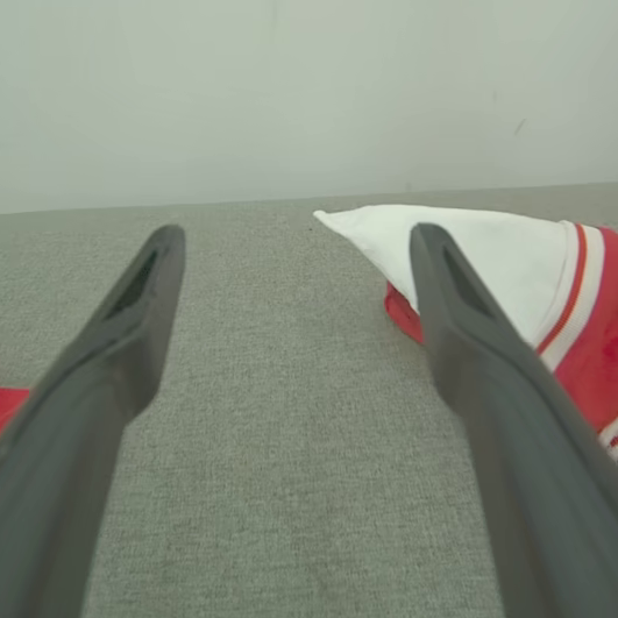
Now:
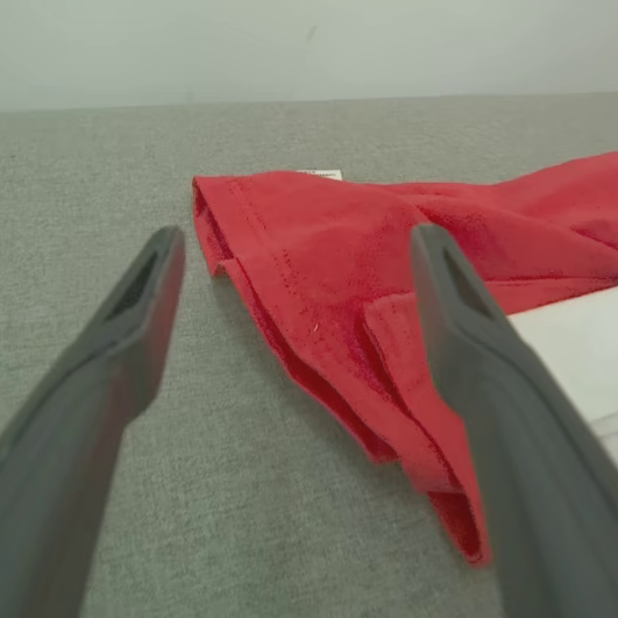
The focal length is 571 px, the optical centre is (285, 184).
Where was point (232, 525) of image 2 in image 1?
hidden
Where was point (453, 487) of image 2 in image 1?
out of view
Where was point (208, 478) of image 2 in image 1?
hidden
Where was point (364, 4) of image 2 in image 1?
[573, 102]
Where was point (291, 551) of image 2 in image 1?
hidden
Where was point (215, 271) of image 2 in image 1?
hidden
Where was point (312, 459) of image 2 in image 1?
hidden
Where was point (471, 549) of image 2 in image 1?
out of view
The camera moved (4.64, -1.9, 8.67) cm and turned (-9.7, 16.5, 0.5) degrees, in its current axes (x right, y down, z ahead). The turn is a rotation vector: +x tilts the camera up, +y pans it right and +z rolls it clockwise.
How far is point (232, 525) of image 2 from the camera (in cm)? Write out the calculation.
Same point in image 1: hidden, so can't triangulate
Estimated depth ≈ 16.1 cm
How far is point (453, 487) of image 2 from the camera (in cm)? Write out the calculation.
Same point in image 1: out of view, so can't triangulate
Estimated depth ≈ 16.2 cm
